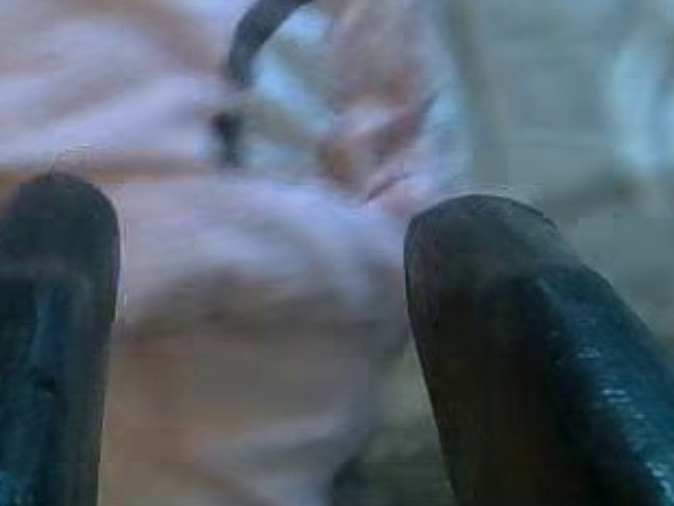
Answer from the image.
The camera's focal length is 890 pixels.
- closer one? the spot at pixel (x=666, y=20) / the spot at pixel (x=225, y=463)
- The spot at pixel (x=225, y=463).
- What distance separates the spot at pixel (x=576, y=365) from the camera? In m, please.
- About 0.071 m.
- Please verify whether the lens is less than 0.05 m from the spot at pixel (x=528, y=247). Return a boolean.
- False
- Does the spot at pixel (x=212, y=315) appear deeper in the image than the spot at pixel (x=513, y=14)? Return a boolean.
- False
